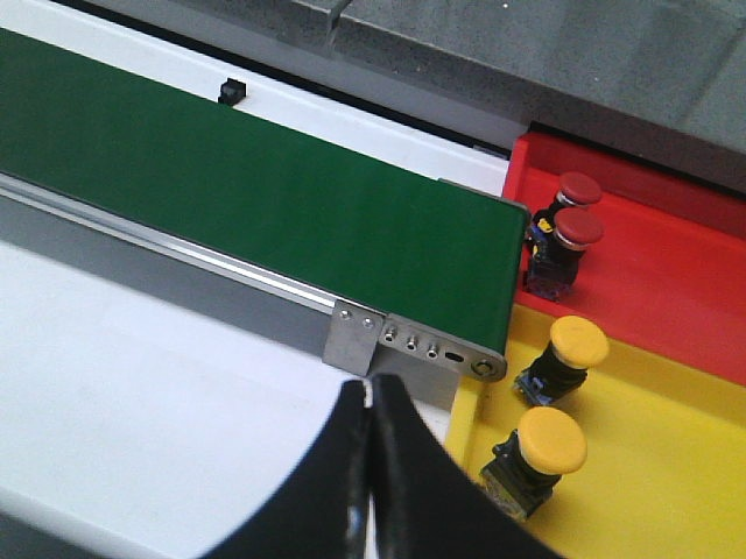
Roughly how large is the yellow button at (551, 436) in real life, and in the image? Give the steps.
Real size ≈ 3.5 cm
Edge pixels: (548, 408), (556, 475)
Apparent size = √((556 - 548)² + (475 - 408)²) = 67 px
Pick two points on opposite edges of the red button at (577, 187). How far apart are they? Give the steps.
Real size ≈ 3.6 cm
Edge pixels: (560, 178), (600, 199)
Apparent size = √((600 - 560)² + (199 - 178)²) = 45 px
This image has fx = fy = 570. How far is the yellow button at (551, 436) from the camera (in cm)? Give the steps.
Depth = focal length · real size / apparent size = 570 · 3.5 / 67 = 29.8 cm
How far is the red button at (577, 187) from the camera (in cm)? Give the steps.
Depth = focal length · real size / apparent size = 570 · 3.6 / 45 = 45.6 cm
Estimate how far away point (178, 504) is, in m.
0.323
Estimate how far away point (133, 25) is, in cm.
66.4
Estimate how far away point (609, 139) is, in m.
0.567
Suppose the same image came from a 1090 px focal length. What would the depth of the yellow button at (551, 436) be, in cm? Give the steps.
Depth = focal length · real size / apparent size = 1090 · 3.5 / 67 = 56.9 cm
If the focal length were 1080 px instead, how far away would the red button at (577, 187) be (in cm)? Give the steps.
Depth = focal length · real size / apparent size = 1080 · 3.6 / 45 = 86.4 cm
